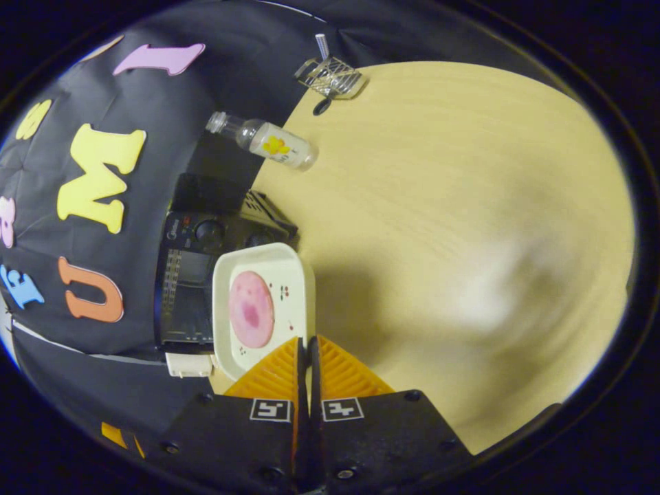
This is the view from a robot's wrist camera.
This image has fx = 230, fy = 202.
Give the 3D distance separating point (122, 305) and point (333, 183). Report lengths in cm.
About 95.7 centimetres.
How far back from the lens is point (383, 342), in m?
Roughly 0.210 metres from the viewpoint.
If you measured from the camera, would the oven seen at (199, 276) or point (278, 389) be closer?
I'd say point (278, 389).
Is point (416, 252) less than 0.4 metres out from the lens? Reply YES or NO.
YES
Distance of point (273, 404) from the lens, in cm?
Somewhere near 5.9 centimetres.
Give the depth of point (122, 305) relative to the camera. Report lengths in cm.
It's roughly 56.7 centimetres from the lens.
